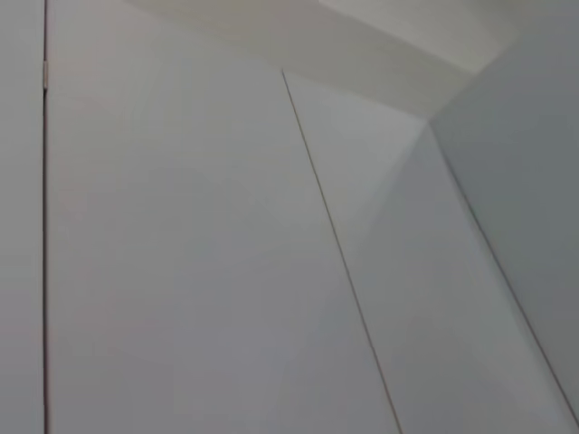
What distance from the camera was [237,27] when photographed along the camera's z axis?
919 mm

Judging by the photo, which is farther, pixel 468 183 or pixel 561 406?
pixel 468 183

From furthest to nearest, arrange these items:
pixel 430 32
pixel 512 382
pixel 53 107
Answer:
pixel 430 32
pixel 512 382
pixel 53 107

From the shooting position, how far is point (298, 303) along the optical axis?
64.4 cm

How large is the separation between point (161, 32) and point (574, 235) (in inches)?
26.78

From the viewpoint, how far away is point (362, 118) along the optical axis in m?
0.987

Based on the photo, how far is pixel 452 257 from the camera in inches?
35.05

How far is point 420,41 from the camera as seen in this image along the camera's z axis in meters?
1.275

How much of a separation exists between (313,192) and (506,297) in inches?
15.11

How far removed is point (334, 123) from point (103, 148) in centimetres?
43.1

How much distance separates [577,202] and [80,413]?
745mm

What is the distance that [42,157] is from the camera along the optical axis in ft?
1.811

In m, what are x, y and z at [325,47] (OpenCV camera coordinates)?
(0.080, -0.331, 1.062)

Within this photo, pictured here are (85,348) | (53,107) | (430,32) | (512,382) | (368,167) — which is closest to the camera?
(85,348)

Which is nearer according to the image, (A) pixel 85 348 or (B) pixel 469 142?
(A) pixel 85 348

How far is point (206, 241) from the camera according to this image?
616 millimetres

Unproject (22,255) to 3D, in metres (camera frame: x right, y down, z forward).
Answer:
(-0.226, 0.031, 0.481)

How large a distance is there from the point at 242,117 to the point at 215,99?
45 mm

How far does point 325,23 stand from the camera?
1.038 m

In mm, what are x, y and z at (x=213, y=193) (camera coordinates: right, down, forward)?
(-84, -31, 666)

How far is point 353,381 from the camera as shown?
24.60 inches

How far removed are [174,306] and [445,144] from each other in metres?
0.715

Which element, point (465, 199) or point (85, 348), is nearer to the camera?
point (85, 348)
